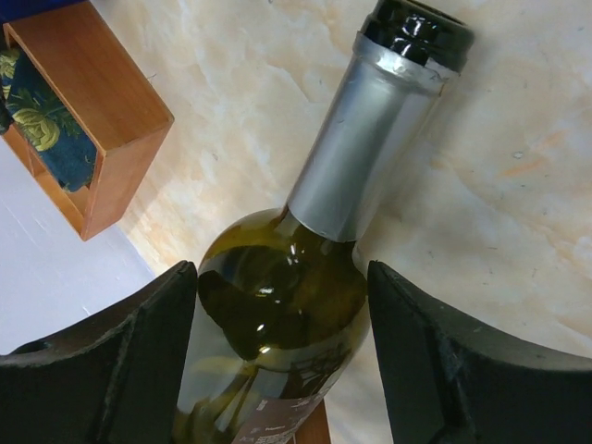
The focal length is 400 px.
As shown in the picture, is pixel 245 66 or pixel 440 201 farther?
pixel 245 66

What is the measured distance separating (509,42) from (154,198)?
303 millimetres

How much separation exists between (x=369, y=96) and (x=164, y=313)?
78 mm

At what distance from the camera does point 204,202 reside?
0.928 feet

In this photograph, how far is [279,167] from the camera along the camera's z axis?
20.3cm

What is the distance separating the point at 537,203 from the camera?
0.412 feet

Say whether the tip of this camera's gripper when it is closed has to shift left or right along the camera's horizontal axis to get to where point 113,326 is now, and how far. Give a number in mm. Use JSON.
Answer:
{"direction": "left", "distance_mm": 34}

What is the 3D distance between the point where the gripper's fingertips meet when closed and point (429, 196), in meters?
0.06

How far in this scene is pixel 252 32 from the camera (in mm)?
164

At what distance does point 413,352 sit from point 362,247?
3.80 inches

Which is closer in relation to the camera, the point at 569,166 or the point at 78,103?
the point at 569,166

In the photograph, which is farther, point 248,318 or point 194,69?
point 194,69

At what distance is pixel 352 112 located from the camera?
0.11 m

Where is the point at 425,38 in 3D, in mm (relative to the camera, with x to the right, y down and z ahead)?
(30, -43, 93)

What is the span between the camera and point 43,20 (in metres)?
0.22

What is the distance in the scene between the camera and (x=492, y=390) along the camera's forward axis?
0.06m

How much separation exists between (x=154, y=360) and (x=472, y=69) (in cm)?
11.7

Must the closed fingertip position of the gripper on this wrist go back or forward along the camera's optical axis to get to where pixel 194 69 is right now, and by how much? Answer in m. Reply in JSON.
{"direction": "forward", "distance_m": 0.054}

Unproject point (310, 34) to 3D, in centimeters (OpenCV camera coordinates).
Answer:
(0.5, -6.8, 14.6)

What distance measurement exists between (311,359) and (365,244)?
2.95 inches

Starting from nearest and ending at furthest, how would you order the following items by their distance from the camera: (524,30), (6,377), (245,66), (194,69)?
(6,377)
(524,30)
(245,66)
(194,69)

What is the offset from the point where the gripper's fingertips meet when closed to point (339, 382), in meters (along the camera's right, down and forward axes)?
(0.038, 0.102, 0.153)

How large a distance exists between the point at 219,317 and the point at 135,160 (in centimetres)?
17.9

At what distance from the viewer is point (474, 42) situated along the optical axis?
11.2 centimetres

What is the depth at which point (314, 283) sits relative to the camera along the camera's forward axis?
0.13m

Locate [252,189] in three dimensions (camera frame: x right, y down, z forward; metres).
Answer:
(-0.026, -0.019, 0.232)

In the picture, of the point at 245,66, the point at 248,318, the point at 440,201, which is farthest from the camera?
the point at 245,66
